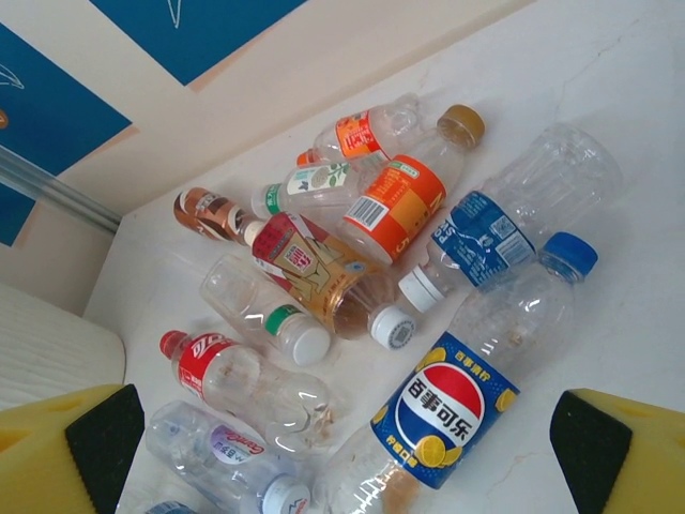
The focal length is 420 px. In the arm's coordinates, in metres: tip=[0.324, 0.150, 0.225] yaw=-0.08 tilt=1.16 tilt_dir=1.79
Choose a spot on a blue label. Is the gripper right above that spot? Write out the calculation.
Blue label: pixel (455, 395)
Spot straight below the gripper: (550, 491)
Gap right in the picture ≈ -0.029 m
Gap up in the picture ≈ 0.046 m
Picture right, in the arm's axes = (cos(yaw), sin(yaw)) = (cos(-0.08), sin(-0.08)) = (0.997, -0.080)
Picture up, in the arm's axes = (-sin(yaw), cos(yaw)) = (0.080, 0.997)
Move = gap right × picture right + gap up × picture up = -0.029 × (0.997, -0.080) + 0.046 × (0.080, 0.997) = (-0.025, 0.048) m
New position = tip + move = (0.324, 0.150) + (-0.025, 0.048) = (0.299, 0.198) m
Distance to move = √((-0.025)² + 0.048²) = 0.054 m
Lined up (within 0.02 m)? 0.054 ≥ 0.02, so no
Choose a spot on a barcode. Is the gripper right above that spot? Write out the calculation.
Barcode: pixel (367, 211)
Spot straight below the gripper: (550, 491)
Gap right in the picture ≈ -0.077 m
Gap up in the picture ≈ 0.199 m
Picture right, in the arm's axes = (cos(yaw), sin(yaw)) = (cos(-0.08), sin(-0.08)) = (0.997, -0.080)
Picture up, in the arm's axes = (-sin(yaw), cos(yaw)) = (0.080, 0.997)
Move = gap right × picture right + gap up × picture up = -0.077 × (0.997, -0.080) + 0.199 × (0.080, 0.997) = (-0.061, 0.205) m
New position = tip + move = (0.324, 0.150) + (-0.061, 0.205) = (0.263, 0.355) m
Distance to move = √((-0.061)² + 0.205²) = 0.214 m
Lined up (within 0.02 m)? 0.214 ≥ 0.02, so no
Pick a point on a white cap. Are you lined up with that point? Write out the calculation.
White cap: pixel (417, 288)
Spot straight below the gripper: (550, 491)
Gap right in the picture ≈ -0.051 m
Gap up in the picture ≈ 0.129 m
Picture right, in the arm's axes = (cos(yaw), sin(yaw)) = (cos(-0.08), sin(-0.08)) = (0.997, -0.080)
Picture up, in the arm's axes = (-sin(yaw), cos(yaw)) = (0.080, 0.997)
Move = gap right × picture right + gap up × picture up = -0.051 × (0.997, -0.080) + 0.129 × (0.080, 0.997) = (-0.041, 0.133) m
New position = tip + move = (0.324, 0.150) + (-0.041, 0.133) = (0.283, 0.283) m
Distance to move = √((-0.041)² + 0.133²) = 0.139 m
Lined up (within 0.02 m)? 0.139 ≥ 0.02, so no
